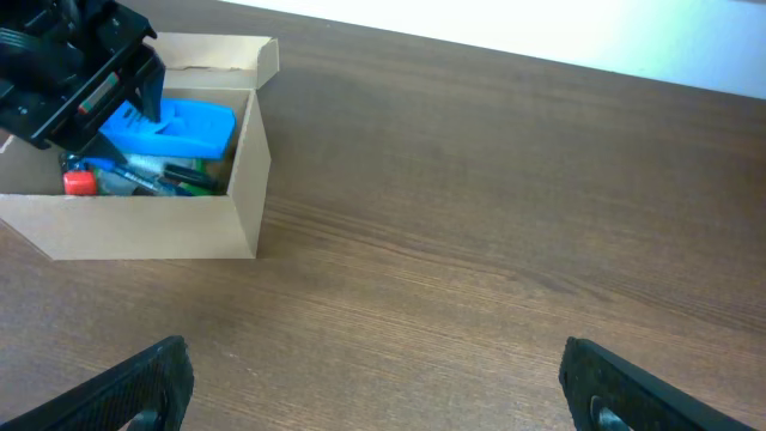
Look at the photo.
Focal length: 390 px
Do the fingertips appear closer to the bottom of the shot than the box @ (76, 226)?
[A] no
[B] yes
B
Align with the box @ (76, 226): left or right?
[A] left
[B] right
A
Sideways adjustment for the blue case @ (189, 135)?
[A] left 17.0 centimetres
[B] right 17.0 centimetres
A
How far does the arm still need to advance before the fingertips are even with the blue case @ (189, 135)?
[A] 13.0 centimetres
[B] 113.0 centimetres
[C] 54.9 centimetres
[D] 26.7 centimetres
D
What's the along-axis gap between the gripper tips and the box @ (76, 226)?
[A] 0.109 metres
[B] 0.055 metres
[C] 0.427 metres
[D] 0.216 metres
D
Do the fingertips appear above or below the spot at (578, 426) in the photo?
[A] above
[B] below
A
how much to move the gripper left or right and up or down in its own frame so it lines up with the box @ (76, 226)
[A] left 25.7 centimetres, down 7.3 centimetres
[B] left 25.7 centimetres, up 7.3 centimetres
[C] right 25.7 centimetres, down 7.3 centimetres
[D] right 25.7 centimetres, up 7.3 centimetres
A
